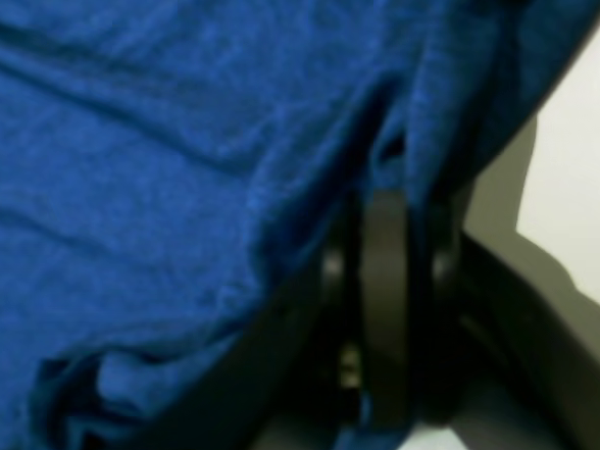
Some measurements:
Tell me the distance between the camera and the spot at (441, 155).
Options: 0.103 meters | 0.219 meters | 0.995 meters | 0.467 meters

0.103 meters

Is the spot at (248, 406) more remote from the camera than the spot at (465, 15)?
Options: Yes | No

No

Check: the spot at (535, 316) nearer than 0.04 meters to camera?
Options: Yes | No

No

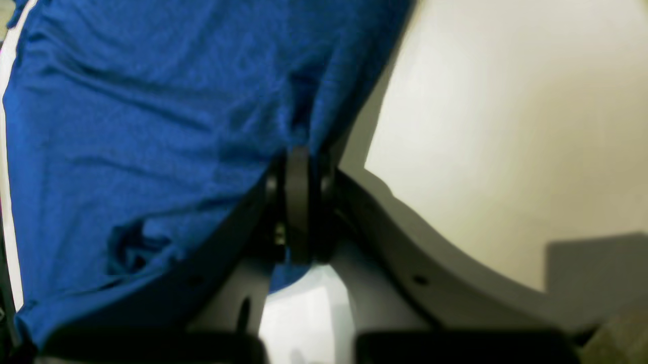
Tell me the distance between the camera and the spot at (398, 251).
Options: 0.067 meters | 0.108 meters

0.067 meters

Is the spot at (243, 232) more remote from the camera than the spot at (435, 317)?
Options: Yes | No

Yes

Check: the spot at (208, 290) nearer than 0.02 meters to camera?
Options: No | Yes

No

